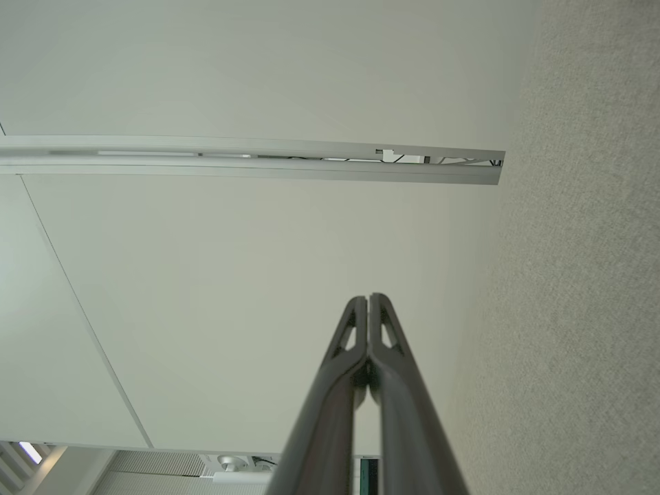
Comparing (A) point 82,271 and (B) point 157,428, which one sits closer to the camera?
(A) point 82,271

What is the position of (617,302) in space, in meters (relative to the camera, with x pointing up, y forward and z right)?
(-0.030, 0.169, 0.159)

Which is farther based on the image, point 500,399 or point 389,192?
point 389,192

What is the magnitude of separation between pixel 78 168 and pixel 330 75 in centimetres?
56.9

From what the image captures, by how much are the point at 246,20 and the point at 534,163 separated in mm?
564

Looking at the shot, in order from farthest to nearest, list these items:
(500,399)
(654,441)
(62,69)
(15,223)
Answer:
1. (15,223)
2. (62,69)
3. (500,399)
4. (654,441)

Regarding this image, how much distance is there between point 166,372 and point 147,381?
0.255 feet

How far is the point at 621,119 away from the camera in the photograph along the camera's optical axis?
0.582ft

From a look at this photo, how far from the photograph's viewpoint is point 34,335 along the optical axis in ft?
3.210

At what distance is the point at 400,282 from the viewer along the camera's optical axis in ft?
2.612

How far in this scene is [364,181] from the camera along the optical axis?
713 mm

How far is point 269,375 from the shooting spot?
96.8 centimetres

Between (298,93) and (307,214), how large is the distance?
237 mm

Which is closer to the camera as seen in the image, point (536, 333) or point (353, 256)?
point (536, 333)

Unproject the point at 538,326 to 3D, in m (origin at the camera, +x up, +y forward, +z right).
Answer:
(-0.062, 0.247, 0.164)

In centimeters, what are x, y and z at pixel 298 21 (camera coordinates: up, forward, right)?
(38.6, 61.1, -5.2)

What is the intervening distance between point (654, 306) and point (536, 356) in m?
0.118

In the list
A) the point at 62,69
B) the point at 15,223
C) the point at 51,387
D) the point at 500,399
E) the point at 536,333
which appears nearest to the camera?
the point at 536,333

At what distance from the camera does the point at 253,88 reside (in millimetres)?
670

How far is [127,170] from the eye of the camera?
0.764 metres

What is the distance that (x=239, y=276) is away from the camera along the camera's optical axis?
84.3 centimetres

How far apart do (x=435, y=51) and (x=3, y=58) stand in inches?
32.41

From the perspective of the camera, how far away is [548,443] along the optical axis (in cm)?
21.8
